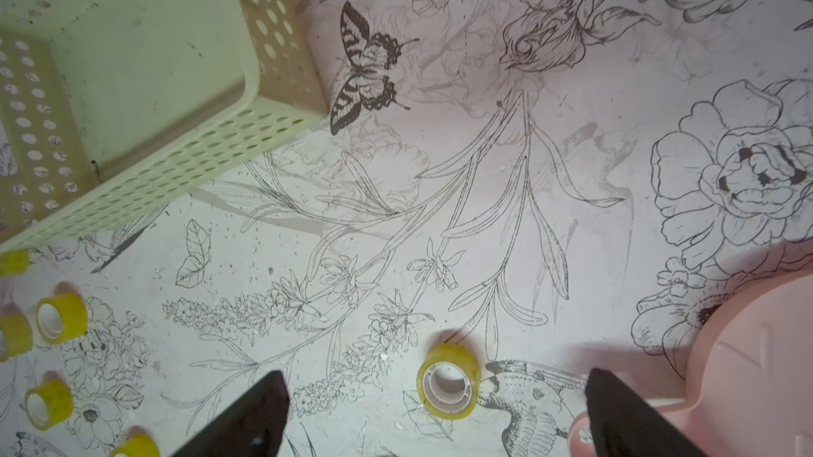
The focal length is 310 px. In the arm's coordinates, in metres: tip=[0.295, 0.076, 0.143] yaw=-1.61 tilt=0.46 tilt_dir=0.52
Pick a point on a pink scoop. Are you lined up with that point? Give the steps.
Pink scoop: at (785, 409)
Going straight down, the gripper lands at: (488, 274)
Gap right in the image ≈ 0.177 m
Gap up in the image ≈ -0.063 m
Image right, in the arm's axes = (cos(yaw), sin(yaw)) = (cos(-1.61), sin(-1.61)) = (-0.039, -0.999)
Image up, in the arm's axes = (-sin(yaw), cos(yaw)) = (0.999, -0.039)
Move = gap right · image right + gap up · image up = 0.177 · (-0.039, -0.999) + (-0.063) · (0.999, -0.039) = (-0.070, -0.174) m
New position = tip + move = (0.295, 0.076) + (-0.070, -0.174) = (0.225, -0.098) m
Distance to move = √((-0.070)² + (-0.174)²) = 0.188 m
Lined up (within 0.02 m)? 0.188 ≥ 0.02, so no
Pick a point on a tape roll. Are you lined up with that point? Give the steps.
Tape roll: at (447, 382)
Going straight down, the gripper lands at: (488, 274)
Gap right in the image ≈ -0.030 m
Gap up in the image ≈ -0.080 m
Image right, in the arm's axes = (cos(yaw), sin(yaw)) = (cos(-1.61), sin(-1.61)) = (-0.039, -0.999)
Image up, in the arm's axes = (-sin(yaw), cos(yaw)) = (0.999, -0.039)
Move = gap right · image right + gap up · image up = -0.030 · (-0.039, -0.999) + (-0.080) · (0.999, -0.039) = (-0.079, 0.033) m
New position = tip + move = (0.295, 0.076) + (-0.079, 0.033) = (0.216, 0.109) m
Distance to move = √((-0.079)² + 0.033²) = 0.086 m
Lined up (within 0.02 m)? 0.086 ≥ 0.02, so no
